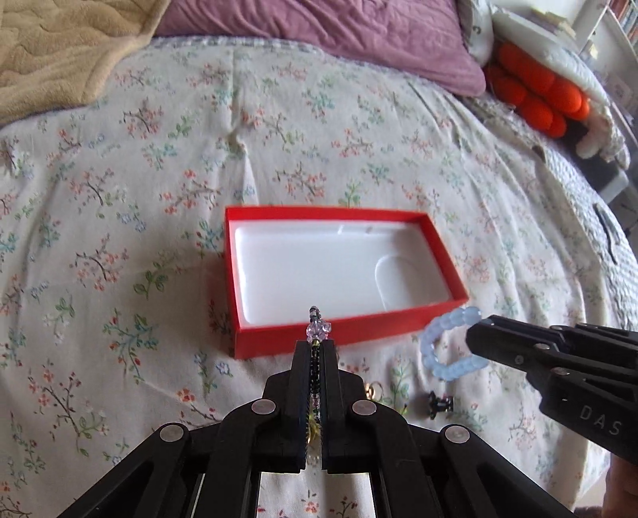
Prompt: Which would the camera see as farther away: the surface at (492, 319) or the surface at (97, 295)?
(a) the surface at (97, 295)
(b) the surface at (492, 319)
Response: (a)

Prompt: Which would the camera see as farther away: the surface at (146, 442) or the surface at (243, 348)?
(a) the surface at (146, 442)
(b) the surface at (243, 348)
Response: (b)

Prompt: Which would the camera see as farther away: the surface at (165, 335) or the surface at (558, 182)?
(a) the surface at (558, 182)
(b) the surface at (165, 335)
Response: (a)

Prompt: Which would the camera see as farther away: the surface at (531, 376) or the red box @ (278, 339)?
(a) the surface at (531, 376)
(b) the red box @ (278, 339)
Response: (b)

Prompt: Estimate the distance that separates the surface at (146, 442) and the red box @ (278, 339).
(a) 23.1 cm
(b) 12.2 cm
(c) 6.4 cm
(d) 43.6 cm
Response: (b)

